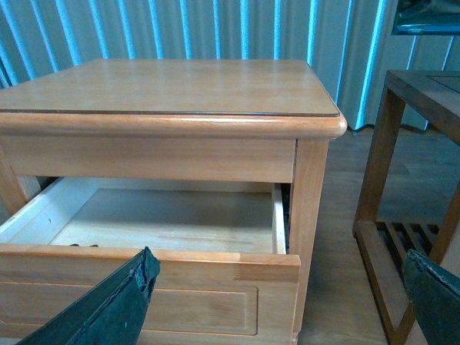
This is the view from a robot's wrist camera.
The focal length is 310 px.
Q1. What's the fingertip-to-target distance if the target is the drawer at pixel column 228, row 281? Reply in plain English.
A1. Roughly 8.0 inches.

